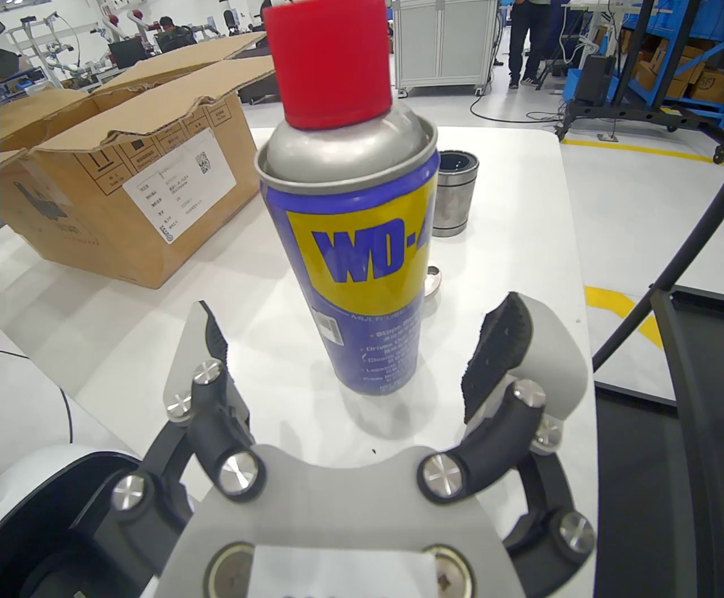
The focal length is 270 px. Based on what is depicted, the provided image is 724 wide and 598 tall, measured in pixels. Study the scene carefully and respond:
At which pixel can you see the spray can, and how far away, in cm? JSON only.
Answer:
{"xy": [350, 238], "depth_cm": 8.8}

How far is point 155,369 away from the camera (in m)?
0.228

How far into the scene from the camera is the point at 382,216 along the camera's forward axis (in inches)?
3.26

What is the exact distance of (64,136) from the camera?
7.05 inches

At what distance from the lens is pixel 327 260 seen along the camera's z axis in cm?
9.6

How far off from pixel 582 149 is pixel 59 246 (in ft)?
8.363

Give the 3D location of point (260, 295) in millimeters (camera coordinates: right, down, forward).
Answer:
(-91, 7, 266)

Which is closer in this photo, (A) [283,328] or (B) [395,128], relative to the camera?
(B) [395,128]

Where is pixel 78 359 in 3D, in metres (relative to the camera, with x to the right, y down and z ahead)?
(-0.266, 0.068, 0.248)

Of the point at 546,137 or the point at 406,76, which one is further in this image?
the point at 406,76

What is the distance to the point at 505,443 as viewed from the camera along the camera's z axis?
6.3cm

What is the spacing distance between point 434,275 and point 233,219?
0.283 meters

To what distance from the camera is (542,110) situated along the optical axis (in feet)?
7.627

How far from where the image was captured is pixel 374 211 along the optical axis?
80 millimetres

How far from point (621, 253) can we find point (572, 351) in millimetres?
1461

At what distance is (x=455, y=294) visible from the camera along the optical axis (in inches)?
9.21

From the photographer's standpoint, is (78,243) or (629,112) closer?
(78,243)

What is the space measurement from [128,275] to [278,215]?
298mm

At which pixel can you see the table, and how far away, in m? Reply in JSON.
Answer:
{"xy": [509, 199], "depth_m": 0.310}
